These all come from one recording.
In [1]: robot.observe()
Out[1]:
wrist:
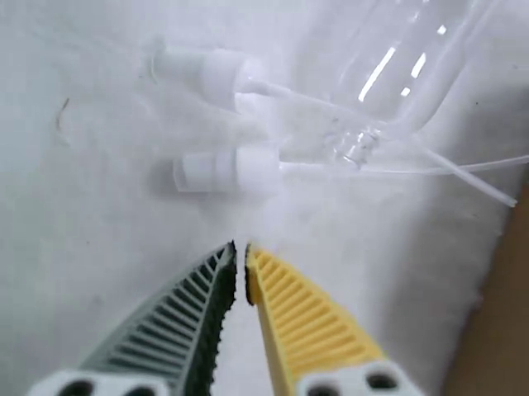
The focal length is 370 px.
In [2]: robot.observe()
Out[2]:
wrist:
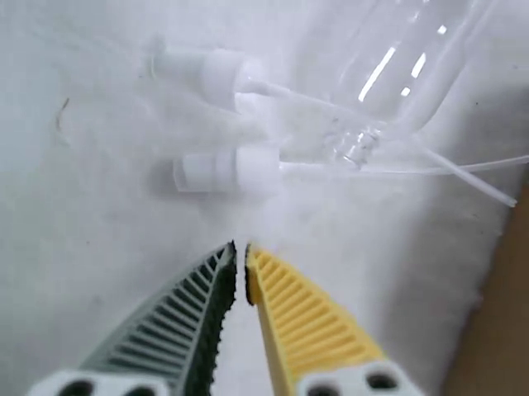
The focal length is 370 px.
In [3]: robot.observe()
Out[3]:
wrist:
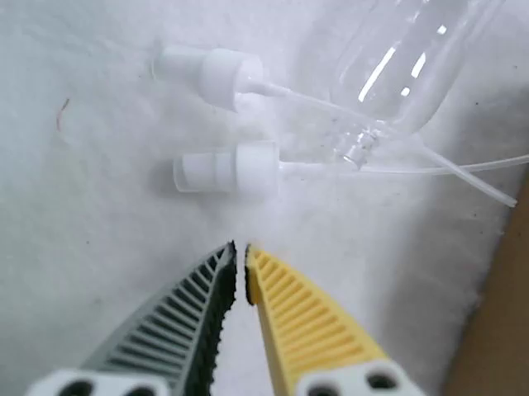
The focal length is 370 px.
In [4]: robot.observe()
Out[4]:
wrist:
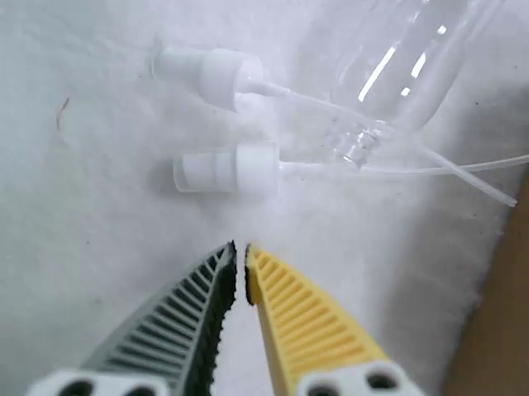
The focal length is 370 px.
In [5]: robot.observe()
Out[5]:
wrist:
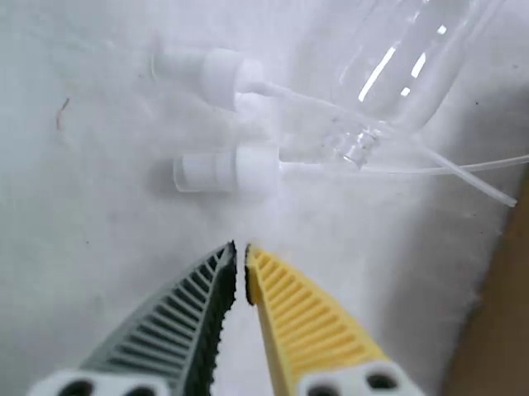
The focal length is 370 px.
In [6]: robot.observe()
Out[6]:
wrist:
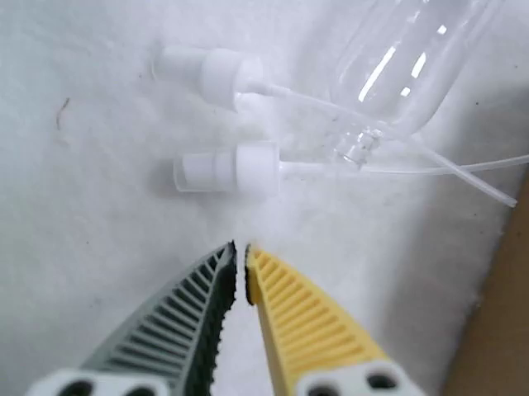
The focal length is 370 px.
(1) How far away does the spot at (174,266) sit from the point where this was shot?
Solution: 15.6 centimetres.
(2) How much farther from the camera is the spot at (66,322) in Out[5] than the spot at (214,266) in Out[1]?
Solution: 3.1 centimetres.
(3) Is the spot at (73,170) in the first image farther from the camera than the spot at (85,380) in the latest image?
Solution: Yes.
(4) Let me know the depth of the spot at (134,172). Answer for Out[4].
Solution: 15.8 centimetres.
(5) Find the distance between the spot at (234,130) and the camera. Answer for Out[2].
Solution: 15.8 centimetres.
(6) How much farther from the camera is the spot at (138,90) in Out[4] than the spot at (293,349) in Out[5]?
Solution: 6.9 centimetres.
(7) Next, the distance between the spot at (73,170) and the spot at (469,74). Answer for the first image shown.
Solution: 17.2 centimetres.
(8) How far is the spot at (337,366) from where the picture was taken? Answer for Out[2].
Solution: 8.1 centimetres.
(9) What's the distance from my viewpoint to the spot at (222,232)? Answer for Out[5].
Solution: 15.7 centimetres.
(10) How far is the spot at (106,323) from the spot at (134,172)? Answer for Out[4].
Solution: 6.4 centimetres.
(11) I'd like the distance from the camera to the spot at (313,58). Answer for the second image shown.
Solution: 15.9 centimetres.
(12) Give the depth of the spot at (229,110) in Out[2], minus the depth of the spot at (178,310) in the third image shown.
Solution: 5.5 centimetres.
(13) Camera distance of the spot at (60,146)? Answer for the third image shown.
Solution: 15.8 centimetres.
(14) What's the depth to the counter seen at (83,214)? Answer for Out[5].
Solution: 15.7 centimetres.
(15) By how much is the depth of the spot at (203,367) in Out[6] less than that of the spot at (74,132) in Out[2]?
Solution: 6.7 centimetres.
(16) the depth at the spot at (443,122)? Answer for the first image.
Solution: 15.9 centimetres.
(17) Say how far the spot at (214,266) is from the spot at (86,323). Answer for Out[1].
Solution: 7.1 centimetres.
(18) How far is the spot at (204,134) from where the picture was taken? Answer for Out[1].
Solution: 15.8 centimetres.
